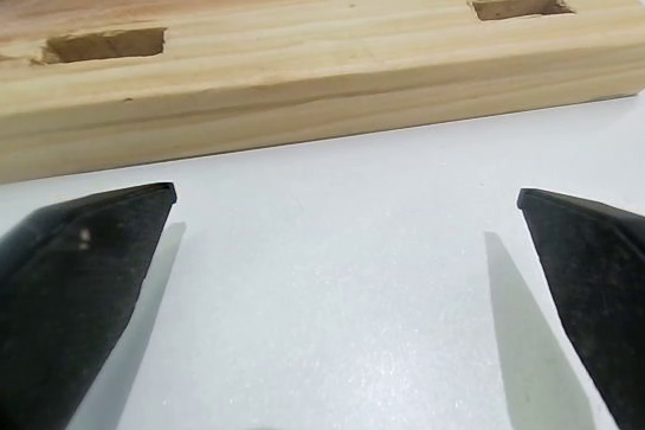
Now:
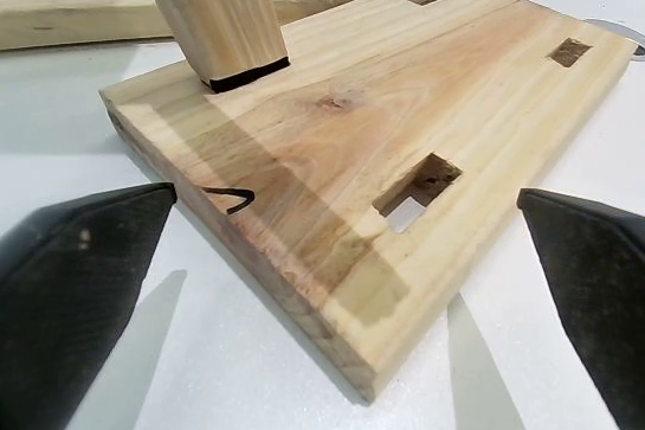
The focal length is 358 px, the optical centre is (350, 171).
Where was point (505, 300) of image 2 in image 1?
[590, 143]
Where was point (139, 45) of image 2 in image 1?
out of view
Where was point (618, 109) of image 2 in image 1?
out of view
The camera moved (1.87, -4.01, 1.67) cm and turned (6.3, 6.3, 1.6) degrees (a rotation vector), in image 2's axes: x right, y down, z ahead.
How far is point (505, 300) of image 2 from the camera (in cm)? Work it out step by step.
In image 1: (590, 143)
Lens distortion: small
Corrected for the turn = (590, 143) rotated by (-6.3, -6.3, -1.6) degrees = (536, 177)
Parallax in y = 177 - 300 = -123 px
Pixels from centre = 177 - 171 = 6 px
Depth = (focal length * move down - pixels from centre * move ahead) / parallax = (358 * (-4.01) - 6 * 1.67) / (-123) = (-1435.58 - 10.02) / (-123) = -1445.6 / (-123) = 11.8 cm
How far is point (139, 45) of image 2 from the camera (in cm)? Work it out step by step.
In image 1: out of view, so can't triangulate
Depth ≈ 19.9 cm
